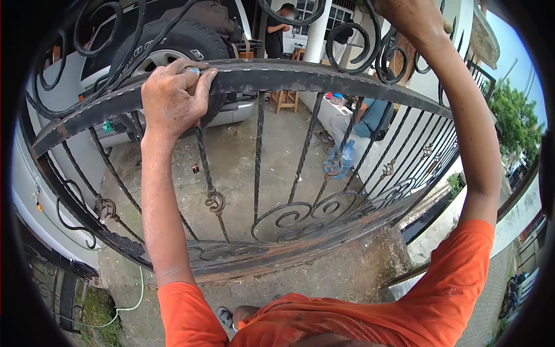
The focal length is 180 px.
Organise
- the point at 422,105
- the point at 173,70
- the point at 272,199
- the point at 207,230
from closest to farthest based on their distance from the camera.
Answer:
the point at 173,70, the point at 422,105, the point at 207,230, the point at 272,199

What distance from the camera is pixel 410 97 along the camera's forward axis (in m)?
0.35

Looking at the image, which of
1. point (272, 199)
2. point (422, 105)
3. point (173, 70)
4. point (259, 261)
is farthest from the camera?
point (272, 199)

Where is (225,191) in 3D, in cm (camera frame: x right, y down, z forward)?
(-52.7, 16.1, 156.6)

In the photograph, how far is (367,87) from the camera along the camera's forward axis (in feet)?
0.96

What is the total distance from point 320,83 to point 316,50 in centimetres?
307.0

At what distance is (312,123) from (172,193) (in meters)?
0.28

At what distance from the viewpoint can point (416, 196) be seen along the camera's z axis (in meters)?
1.44

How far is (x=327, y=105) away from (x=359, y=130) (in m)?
0.89

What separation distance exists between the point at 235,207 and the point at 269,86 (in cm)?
139.9

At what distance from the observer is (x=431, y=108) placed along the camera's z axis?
16.19 inches

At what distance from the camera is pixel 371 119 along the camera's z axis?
1572mm

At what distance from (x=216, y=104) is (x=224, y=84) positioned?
74.7cm

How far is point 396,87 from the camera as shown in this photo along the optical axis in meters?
0.32

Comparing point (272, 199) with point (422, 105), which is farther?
point (272, 199)

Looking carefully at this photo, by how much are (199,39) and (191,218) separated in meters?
1.34

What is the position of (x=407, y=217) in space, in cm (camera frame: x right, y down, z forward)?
(164.1, 57.6, 186.5)

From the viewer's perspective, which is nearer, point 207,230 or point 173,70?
point 173,70

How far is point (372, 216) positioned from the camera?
44.36 inches

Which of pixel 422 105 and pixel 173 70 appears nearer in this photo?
pixel 173 70

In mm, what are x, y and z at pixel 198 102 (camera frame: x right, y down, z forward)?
(-100, -84, 181)

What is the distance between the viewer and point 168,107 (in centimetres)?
15.6

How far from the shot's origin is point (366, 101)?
4.791ft
